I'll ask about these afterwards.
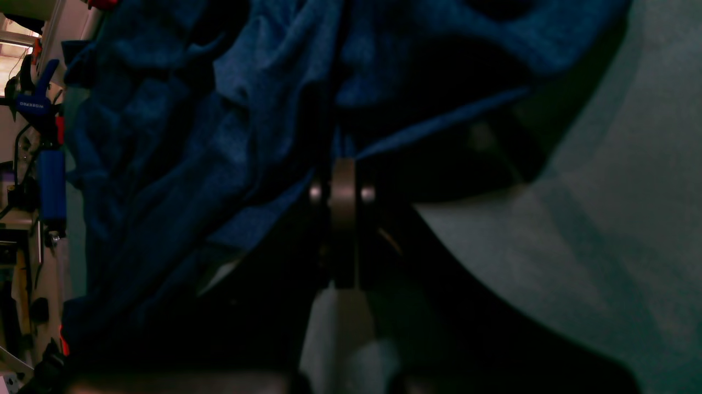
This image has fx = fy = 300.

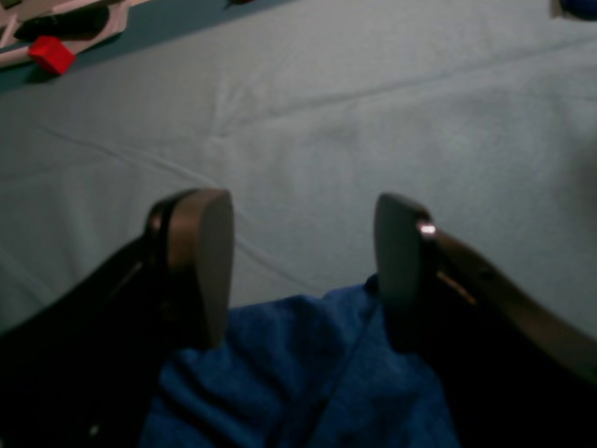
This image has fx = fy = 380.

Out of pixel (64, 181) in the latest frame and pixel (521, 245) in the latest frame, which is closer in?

pixel (521, 245) in the latest frame

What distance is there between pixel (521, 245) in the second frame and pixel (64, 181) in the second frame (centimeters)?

approx. 38.7 centimetres

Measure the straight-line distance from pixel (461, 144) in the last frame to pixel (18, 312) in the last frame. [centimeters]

approx. 37.0 centimetres

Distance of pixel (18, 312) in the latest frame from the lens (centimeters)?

approx. 30.6 centimetres

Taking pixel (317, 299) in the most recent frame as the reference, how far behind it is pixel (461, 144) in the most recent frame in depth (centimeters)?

approx. 3.8 centimetres

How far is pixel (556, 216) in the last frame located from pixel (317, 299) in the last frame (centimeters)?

approx. 15.4 centimetres

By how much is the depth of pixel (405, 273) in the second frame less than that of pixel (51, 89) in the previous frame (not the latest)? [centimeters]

42.1 centimetres

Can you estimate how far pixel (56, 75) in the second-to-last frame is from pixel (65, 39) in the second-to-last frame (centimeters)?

approx. 7.1 centimetres

